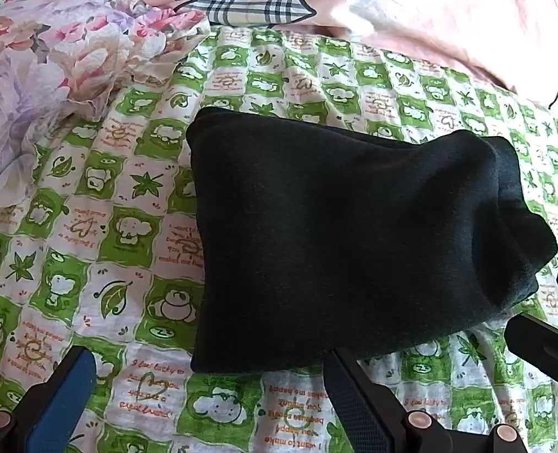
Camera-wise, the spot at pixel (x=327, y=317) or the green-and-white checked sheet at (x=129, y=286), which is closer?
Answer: the spot at pixel (x=327, y=317)
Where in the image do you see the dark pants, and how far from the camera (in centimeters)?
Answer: (x=348, y=242), 17.2 cm
